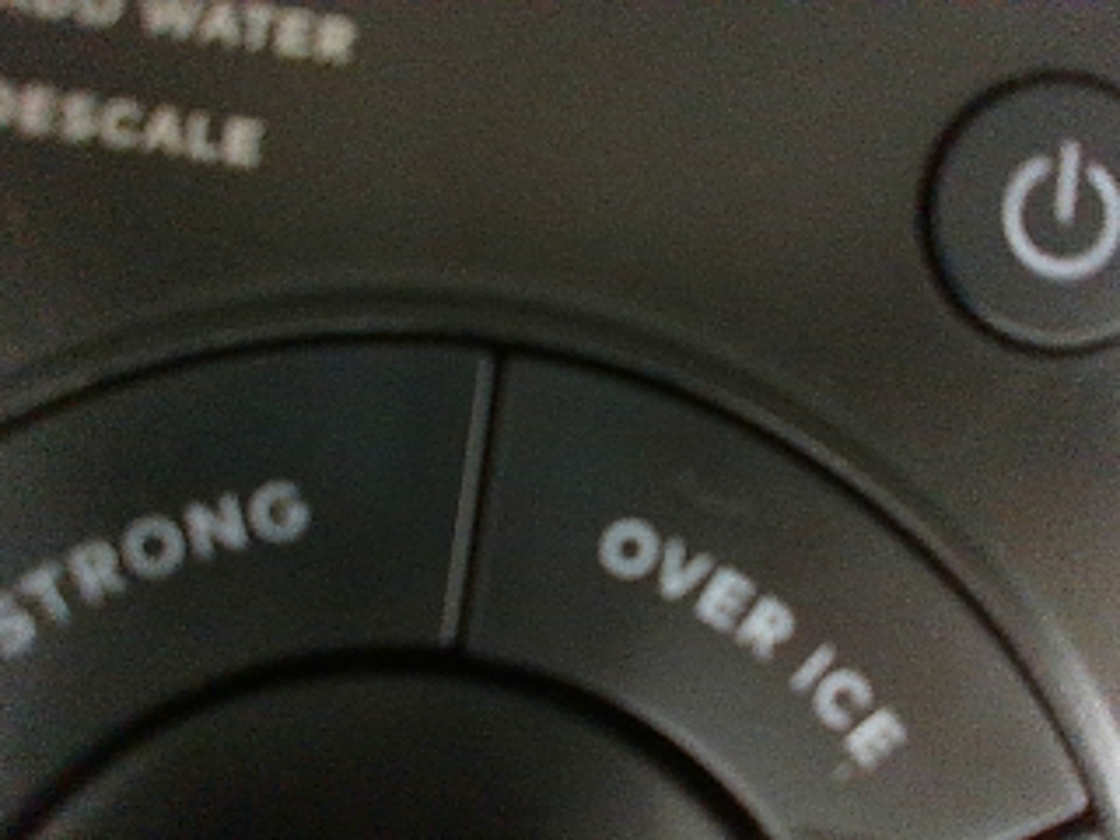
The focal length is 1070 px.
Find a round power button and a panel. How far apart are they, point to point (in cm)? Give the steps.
Round power button: pixel (1037, 218), depth ≈ 4.7 cm
Panel: pixel (526, 211), depth ≈ 4.5 cm
Difference in the image plane ≈ 2.2 cm
Depth difference = 4.7 − 4.5 = 0.2 cm
Total distance = √(difference in the image plane² + depth difference²) = √(2.2² + 0.2²) = 2.2 cm
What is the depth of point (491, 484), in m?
0.045
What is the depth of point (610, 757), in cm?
4.5
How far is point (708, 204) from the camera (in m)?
0.046
